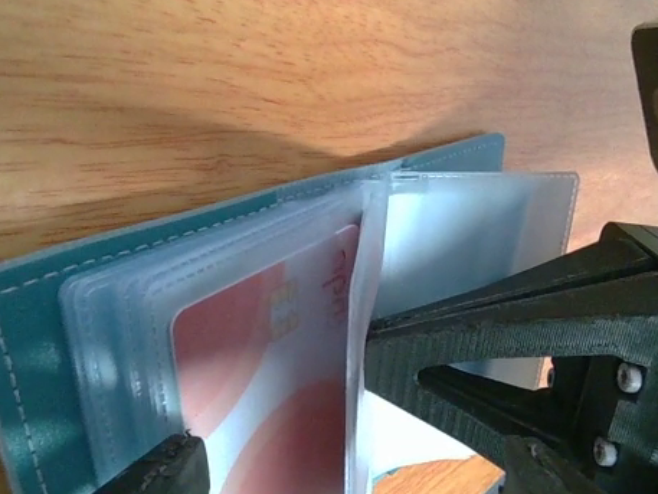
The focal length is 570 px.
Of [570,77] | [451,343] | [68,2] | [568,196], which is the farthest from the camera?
[570,77]

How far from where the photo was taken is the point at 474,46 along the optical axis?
163 mm

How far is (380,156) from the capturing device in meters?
0.144

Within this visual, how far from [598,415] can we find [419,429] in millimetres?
54

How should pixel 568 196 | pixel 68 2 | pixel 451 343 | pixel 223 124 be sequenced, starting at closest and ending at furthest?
pixel 68 2
pixel 223 124
pixel 451 343
pixel 568 196

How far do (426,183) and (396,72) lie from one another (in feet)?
0.093

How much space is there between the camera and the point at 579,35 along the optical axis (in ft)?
0.718

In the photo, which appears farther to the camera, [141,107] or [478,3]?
[478,3]

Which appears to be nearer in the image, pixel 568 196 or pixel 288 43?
pixel 288 43

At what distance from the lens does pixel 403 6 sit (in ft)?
0.443

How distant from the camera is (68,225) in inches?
3.50

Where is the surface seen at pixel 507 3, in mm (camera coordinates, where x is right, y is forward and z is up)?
(54, 171, 74)

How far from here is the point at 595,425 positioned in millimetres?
127

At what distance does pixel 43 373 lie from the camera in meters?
0.088

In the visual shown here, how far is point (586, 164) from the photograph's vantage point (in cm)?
26.7

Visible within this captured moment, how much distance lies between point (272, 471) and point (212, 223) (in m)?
0.060

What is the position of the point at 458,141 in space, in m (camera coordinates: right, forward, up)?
(0.039, 0.170, 0.032)

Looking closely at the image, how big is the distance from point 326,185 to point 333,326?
0.109ft

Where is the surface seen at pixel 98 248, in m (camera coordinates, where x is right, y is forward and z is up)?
(-0.037, 0.091, 0.000)

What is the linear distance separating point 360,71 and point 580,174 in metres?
0.174

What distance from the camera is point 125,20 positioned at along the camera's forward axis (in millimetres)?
87

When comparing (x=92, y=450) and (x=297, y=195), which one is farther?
(x=297, y=195)

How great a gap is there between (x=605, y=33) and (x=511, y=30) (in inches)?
3.51
